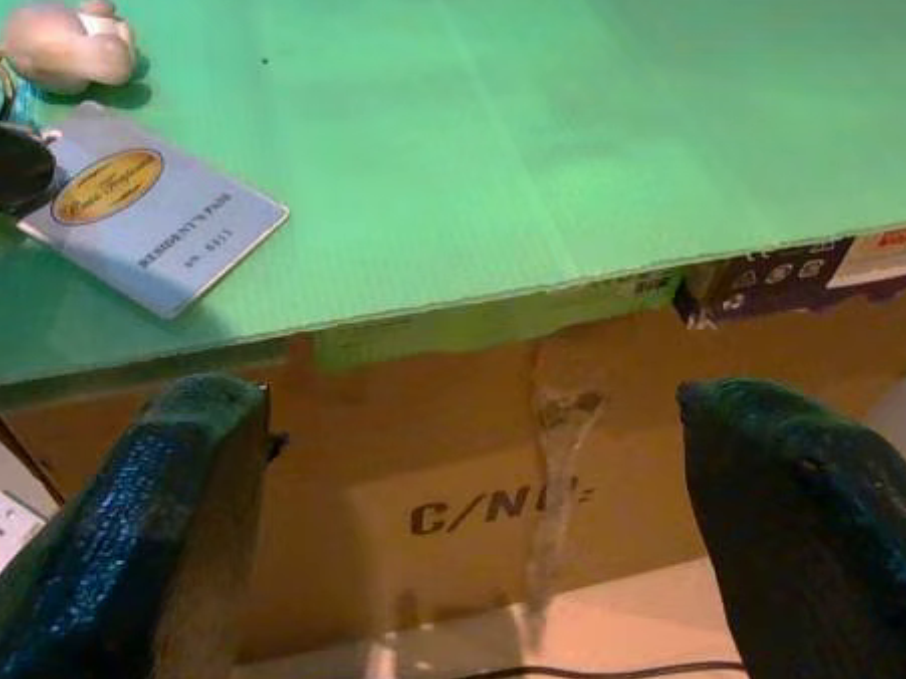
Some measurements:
If the screen darkens row by row starting at the top, which of the white plush charm located at 59,47 or the white tag located at 157,223 goes dark first?
the white plush charm
Suppose a sheet of paper hides the photo's right half. Would most of the white plush charm located at 59,47 be hidden?
no
